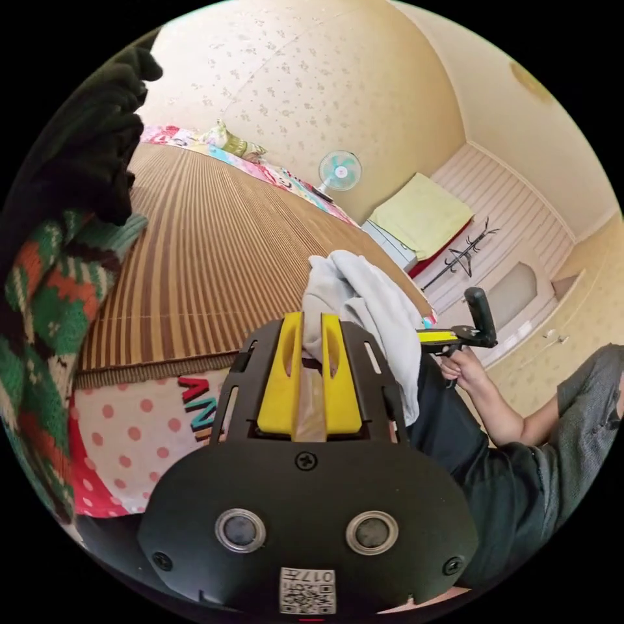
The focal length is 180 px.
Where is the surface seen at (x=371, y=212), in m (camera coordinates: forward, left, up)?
(2.678, -0.953, 1.745)

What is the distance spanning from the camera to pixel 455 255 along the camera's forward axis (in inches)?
87.16

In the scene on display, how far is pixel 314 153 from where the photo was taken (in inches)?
60.68

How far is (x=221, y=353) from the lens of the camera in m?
0.202

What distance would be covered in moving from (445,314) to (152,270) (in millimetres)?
3187

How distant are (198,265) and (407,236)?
2.876 m

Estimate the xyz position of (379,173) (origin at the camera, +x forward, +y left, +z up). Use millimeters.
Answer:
(2043, -942, 2069)

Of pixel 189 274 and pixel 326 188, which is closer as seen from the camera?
pixel 189 274

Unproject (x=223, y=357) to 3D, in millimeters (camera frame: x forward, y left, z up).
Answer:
(202, 109, -48)

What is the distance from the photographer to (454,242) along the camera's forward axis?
222.0 cm

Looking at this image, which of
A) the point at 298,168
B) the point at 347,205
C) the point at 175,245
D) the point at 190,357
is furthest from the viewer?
the point at 347,205

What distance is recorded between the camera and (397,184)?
2.306 metres

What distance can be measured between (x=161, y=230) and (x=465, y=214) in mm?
3295

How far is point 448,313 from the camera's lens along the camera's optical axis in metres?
2.394

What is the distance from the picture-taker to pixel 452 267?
2.294m

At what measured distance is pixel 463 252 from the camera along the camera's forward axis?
2107 millimetres

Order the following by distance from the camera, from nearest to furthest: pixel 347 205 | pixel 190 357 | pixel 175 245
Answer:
pixel 190 357 → pixel 175 245 → pixel 347 205

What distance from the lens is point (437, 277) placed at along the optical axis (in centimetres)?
246.7

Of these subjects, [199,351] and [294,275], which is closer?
[199,351]

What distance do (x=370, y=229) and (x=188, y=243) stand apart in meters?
2.966

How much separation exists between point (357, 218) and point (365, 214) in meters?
0.170

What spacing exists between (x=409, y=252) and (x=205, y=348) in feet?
9.191

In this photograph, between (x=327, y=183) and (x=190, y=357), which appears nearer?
(x=190, y=357)
